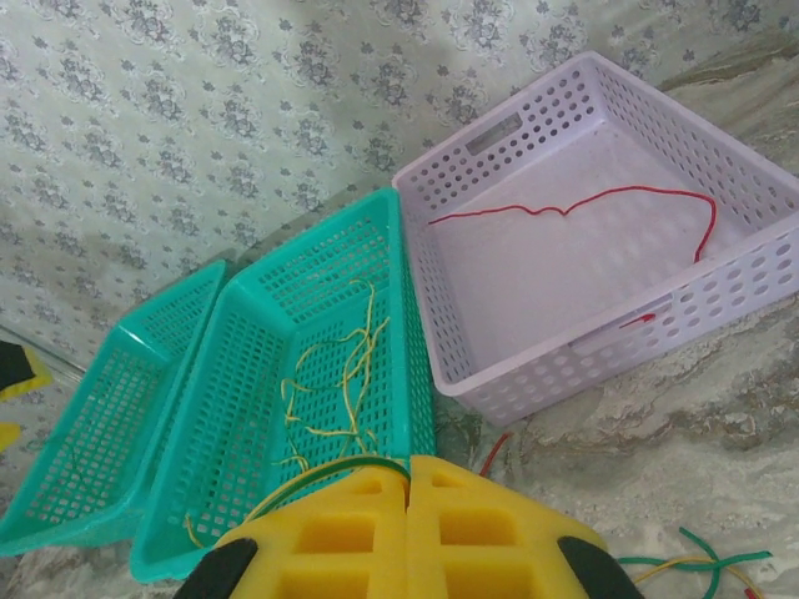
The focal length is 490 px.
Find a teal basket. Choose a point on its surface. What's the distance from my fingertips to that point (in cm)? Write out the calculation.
Where the fingertips would meet: at (406, 484), depth: about 9.3 cm
Teal basket: at (81, 496), depth: about 60.9 cm
Ahead = object depth - fingertip depth = 60.9 - 9.3 = 51.6 cm
Right of the fingertips: about -40.4 cm
Down from the fingertips: about 21.2 cm
Distance = sqrt(ahead^2 + right^2 + down^2) = sqrt(51.6^2 + (-40.4)^2 + 21.2^2) = 68.9 cm
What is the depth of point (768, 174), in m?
0.298
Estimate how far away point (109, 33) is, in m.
0.511
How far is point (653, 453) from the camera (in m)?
0.315
